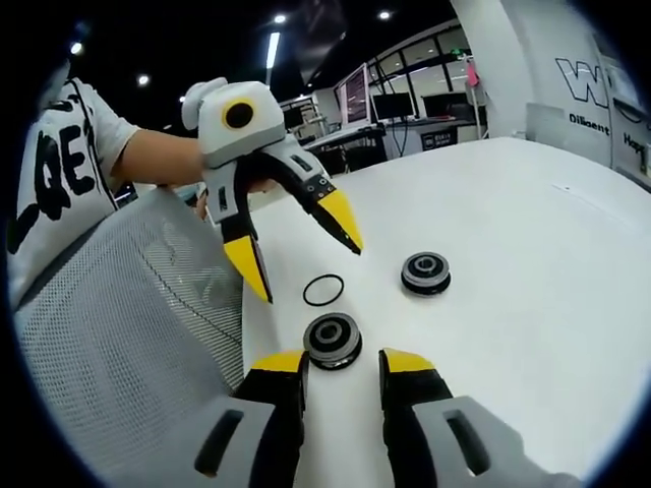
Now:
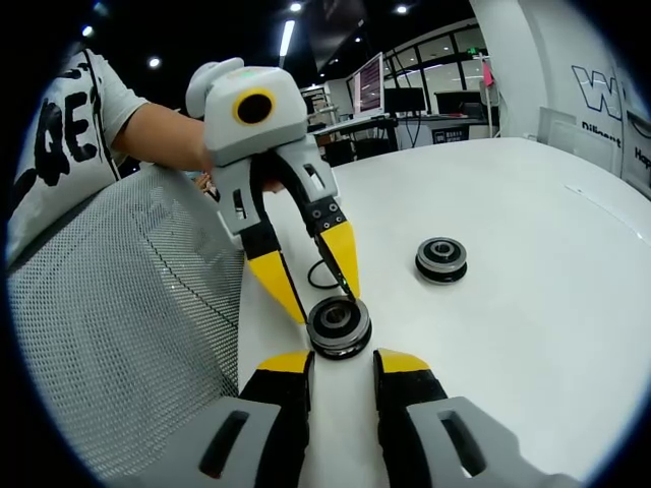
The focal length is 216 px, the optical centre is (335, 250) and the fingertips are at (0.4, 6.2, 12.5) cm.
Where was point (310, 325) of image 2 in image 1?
[307, 340]
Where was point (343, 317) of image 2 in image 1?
[335, 333]
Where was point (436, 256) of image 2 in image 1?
[420, 272]
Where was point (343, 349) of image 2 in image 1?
[337, 361]
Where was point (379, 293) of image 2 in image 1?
[369, 307]
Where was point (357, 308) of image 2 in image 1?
[347, 324]
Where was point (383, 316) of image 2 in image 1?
[373, 329]
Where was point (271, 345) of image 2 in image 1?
[268, 352]
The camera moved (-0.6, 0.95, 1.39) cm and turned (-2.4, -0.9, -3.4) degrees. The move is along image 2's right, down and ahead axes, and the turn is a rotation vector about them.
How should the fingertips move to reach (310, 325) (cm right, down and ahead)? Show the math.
In image 1: (307, 340)
Lens distortion: small
Corrected for the turn = (307, 340) rotated by (2.4, 0.9, 3.4) degrees = (306, 328)
Shift in x = 306 - 310 = -4 px, too small to triangulate
Depth ≈ 13.3 cm
Right of the camera ≈ -1.6 cm
Down from the camera ≈ 4.9 cm
From the fingertips = (right, down, depth) - fingertips = (-1.6, 4.9, 13.3) - (0.4, 6.2, 12.5) = (-2.0, -1.3, 0.8) cm
Would closing now pinch that exact spot? maybe
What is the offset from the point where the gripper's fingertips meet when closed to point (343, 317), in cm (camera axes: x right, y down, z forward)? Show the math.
In image 1: (335, 333)
Lens distortion: small
Corrected for the turn = (335, 333) rotated by (2.4, 0.9, 3.4) degrees = (334, 323)
Shift in x = 334 - 343 = -9 px, too small to triangulate
Depth ≈ 13.2 cm
Right of the camera ≈ 0.5 cm
Down from the camera ≈ 4.3 cm
From the fingertips = (right, down, depth) - fingertips = (0.5, 4.3, 13.2) - (0.4, 6.2, 12.5) = (0.1, -1.9, 0.7) cm
Would closing now pinch that exact spot? no
